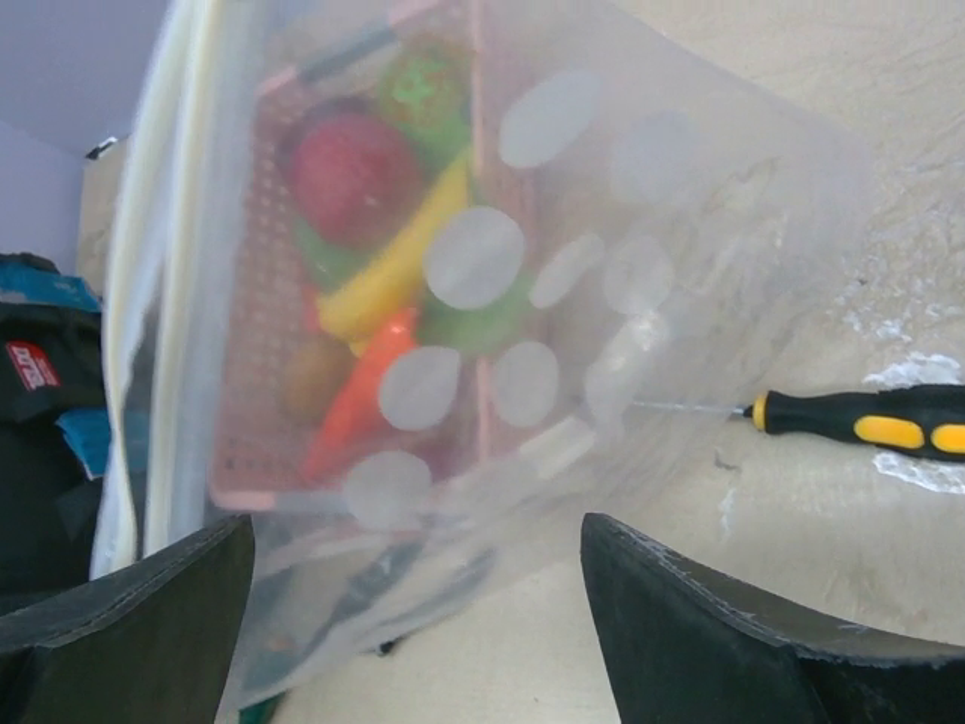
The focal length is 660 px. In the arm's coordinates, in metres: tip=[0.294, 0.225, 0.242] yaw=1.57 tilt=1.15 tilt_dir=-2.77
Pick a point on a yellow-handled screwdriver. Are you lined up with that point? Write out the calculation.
Yellow-handled screwdriver: pixel (893, 424)
Where the gripper would land if lowered straight down: (703, 545)
Gap right in the image ≈ 0.087 m
Gap up in the image ≈ 0.045 m
Image right, in the arm's axes = (cos(yaw), sin(yaw)) = (cos(1.57), sin(1.57)) = (0.001, 1.000)
Image up, in the arm's axes = (-sin(yaw), cos(yaw)) = (-1.000, 0.001)
Move = gap right · image right + gap up · image up = 0.087 · (0.001, 1.000) + 0.045 · (-1.000, 0.001) = (-0.045, 0.087) m
Goal = tip + move = (0.294, 0.225) + (-0.045, 0.087) = (0.249, 0.312) m
Distance to move = √((-0.045)² + 0.087²) = 0.098 m
Lined up (within 0.02 m)? 0.098 ≥ 0.02, so no
